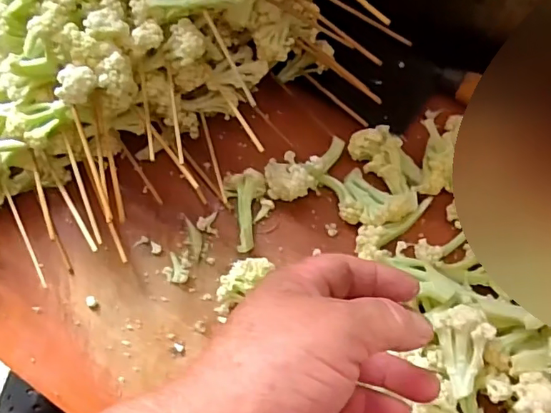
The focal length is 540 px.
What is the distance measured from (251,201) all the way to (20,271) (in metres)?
0.197

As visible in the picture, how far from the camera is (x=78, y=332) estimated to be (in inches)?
15.92

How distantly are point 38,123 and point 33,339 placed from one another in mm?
165

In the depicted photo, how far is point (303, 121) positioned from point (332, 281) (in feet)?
0.730

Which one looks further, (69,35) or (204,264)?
(204,264)

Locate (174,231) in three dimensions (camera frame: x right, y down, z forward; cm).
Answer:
(-8.3, 2.0, 43.7)

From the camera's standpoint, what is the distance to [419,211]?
0.428 meters

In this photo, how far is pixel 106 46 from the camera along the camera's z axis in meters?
0.363

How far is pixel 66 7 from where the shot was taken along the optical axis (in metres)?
0.361

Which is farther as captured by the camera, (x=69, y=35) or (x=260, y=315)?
(x=69, y=35)

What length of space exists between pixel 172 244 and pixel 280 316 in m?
0.234

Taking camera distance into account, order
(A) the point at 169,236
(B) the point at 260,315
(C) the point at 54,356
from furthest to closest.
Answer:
(A) the point at 169,236 > (C) the point at 54,356 > (B) the point at 260,315

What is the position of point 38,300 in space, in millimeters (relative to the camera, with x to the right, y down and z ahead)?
(-189, 75, 417)

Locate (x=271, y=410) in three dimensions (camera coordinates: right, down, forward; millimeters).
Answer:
(-1, 74, 193)

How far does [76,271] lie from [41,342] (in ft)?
0.194

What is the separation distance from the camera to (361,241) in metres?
0.411

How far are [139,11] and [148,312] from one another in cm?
22.6

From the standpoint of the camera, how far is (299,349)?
20.2 centimetres

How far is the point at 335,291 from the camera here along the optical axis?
26.8 cm

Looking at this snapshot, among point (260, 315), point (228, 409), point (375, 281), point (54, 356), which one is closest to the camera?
point (228, 409)

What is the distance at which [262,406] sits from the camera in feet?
0.634

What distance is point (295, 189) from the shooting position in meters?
0.412

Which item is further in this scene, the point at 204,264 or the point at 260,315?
the point at 204,264
